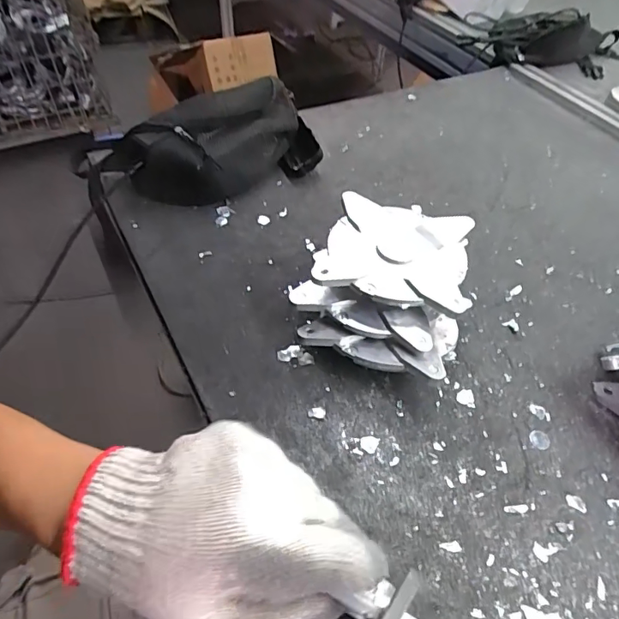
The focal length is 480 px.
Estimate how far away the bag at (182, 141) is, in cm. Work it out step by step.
Endpoints: (75, 174), (293, 98)
Real size ≈ 31.5 cm
Size in pixels = √((293 - 75)² + (174 - 98)²) = 231 px
Depth = focal length · real size / size in pixels = 480 · 31.5 / 231 = 65.5 cm
